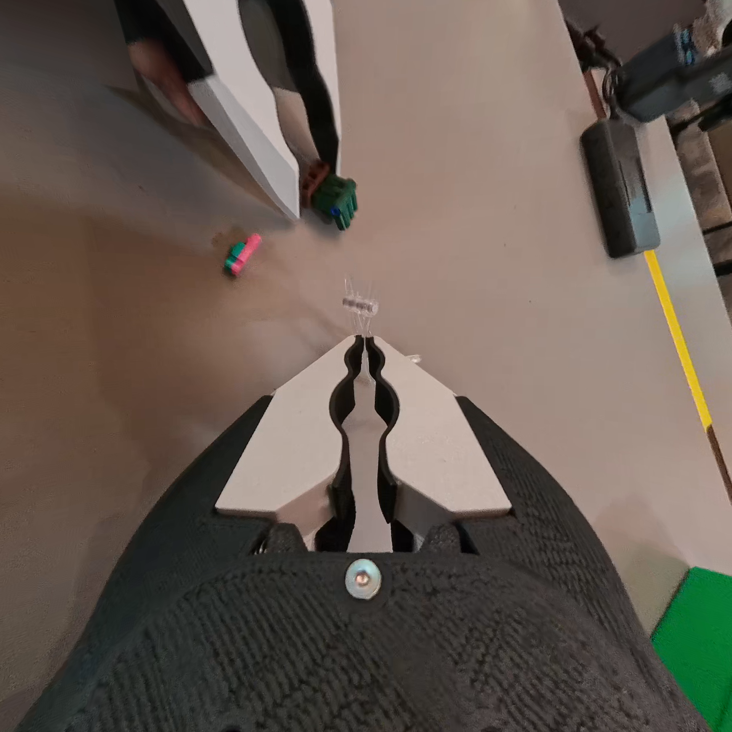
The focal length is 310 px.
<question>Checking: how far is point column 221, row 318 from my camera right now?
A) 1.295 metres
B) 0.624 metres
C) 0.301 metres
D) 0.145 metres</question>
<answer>D</answer>
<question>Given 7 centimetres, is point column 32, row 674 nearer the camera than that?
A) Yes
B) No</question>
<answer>B</answer>
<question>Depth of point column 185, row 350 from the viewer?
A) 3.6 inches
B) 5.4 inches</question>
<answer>B</answer>
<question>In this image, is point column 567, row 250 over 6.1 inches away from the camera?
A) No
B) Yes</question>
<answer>B</answer>
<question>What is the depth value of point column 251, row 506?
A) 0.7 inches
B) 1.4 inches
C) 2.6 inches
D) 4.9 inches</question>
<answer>C</answer>
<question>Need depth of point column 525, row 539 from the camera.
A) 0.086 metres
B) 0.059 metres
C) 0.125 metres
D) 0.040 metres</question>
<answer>B</answer>
